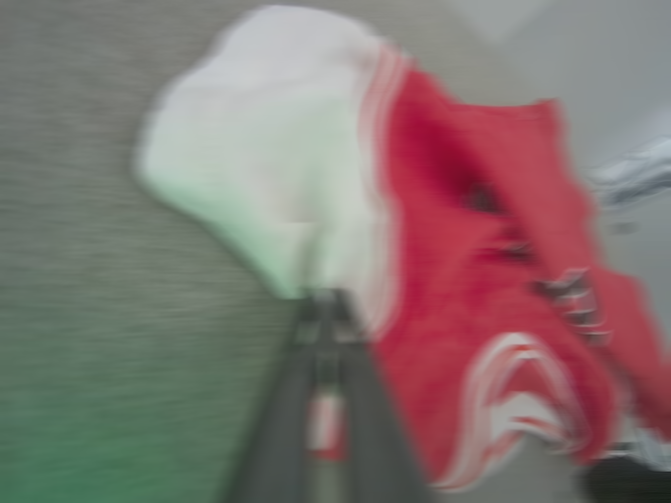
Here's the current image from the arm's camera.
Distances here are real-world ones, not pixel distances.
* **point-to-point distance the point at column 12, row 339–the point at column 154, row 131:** 0.066 m.
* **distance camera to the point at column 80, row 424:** 0.084 m.
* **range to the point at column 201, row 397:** 0.102 m.
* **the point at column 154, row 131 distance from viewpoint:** 0.101 m.
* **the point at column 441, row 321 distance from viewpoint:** 0.162 m.
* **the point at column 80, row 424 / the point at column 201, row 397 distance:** 0.030 m.
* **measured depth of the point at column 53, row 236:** 0.088 m.
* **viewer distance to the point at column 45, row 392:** 0.082 m.
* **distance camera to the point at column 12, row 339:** 0.080 m.
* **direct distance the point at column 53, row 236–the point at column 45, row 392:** 0.040 m.
